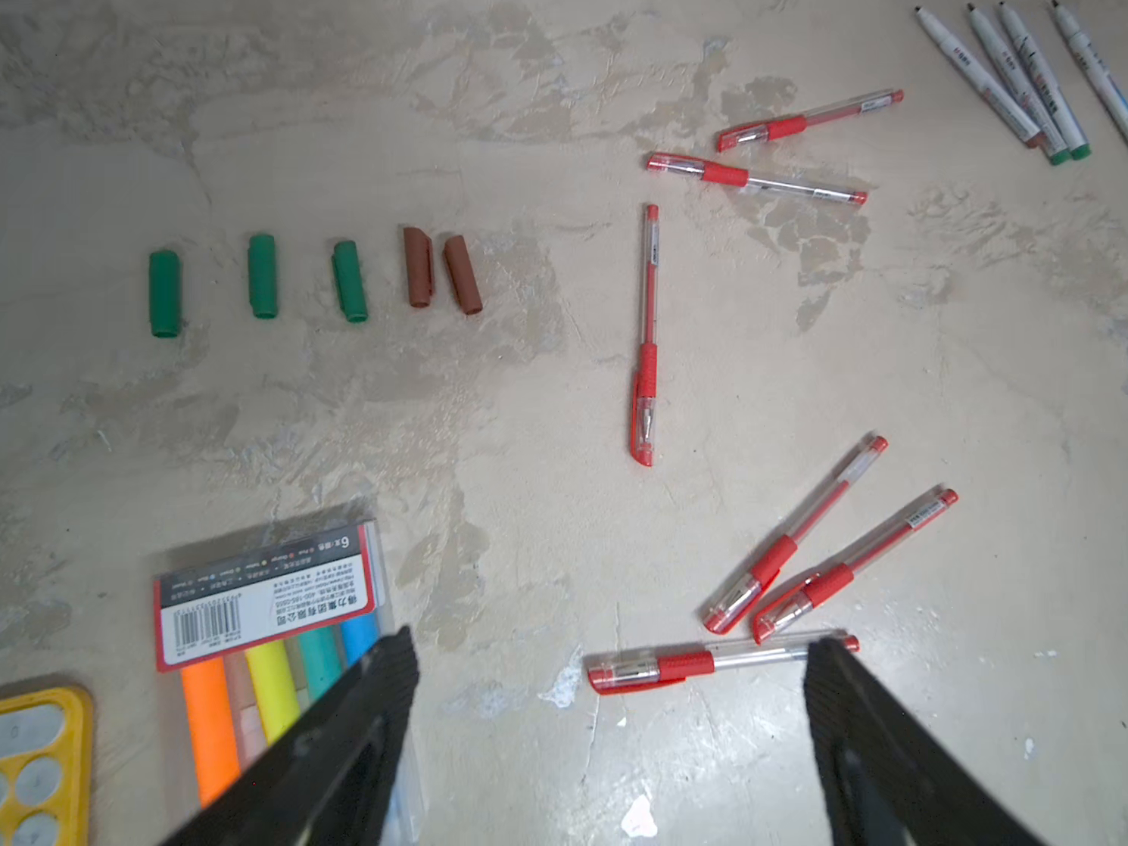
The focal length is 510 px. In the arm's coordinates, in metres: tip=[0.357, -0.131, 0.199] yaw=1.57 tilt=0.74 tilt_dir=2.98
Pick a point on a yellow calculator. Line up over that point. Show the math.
Yellow calculator: pixel (39, 768)
Going straight down, the gripper lands at: (566, 573)
Offset right in the image ≈ -0.220 m
Offset up in the image ≈ -0.068 m
Image right, in the arm's axes = (cos(yaw), sin(yaw)) = (cos(1.57), sin(1.57)) = (0.001, 1.000)
Image up, in the arm's axes = (-sin(yaw), cos(yaw)) = (-1.000, 0.001)
Move = offset right · image right + offset up · image up = -0.220 · (0.001, 1.000) + (-0.068) · (-1.000, 0.001) = (0.068, -0.220) m
New position = tip + move = (0.357, -0.131) + (0.068, -0.220) = (0.425, -0.351) m
Distance to move = √(0.068² + (-0.220)²) = 0.230 m
Already lined up (within 0.02 m)? 0.230 ≥ 0.02, so no
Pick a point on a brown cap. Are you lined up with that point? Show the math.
Brown cap: pixel (458, 261)
Going straight down, the gripper lands at: (566, 573)
Offset right in the image ≈ -0.064 m
Offset up in the image ≈ 0.158 m
Image right, in the arm's axes = (cos(yaw), sin(yaw)) = (cos(1.57), sin(1.57)) = (0.001, 1.000)
Image up, in the arm's axes = (-sin(yaw), cos(yaw)) = (-1.000, 0.001)
Move = offset right · image right + offset up · image up = -0.064 · (0.001, 1.000) + 0.158 · (-1.000, 0.001) = (-0.158, -0.064) m
New position = tip + move = (0.357, -0.131) + (-0.158, -0.064) = (0.199, -0.195) m
Distance to move = √((-0.158)² + (-0.064)²) = 0.170 m
Lined up (within 0.02 m)? 0.170 ≥ 0.02, so no
